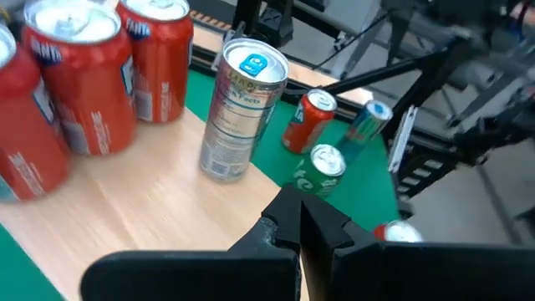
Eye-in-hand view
If this photo were flipped upside down, would the blue-tab can near (376,114) appear below the green can near (320,170)?
Answer:
yes
Turn the image a quarter turn counterclockwise. Which of the green can near (320,170) or the blue-tab can near (376,114) would then be further right?
Answer:
the green can
For someone facing the lens head-on, which arm, left or right, would have to reach across their body to touch the blue-tab can near (376,114)?
Answer:
right
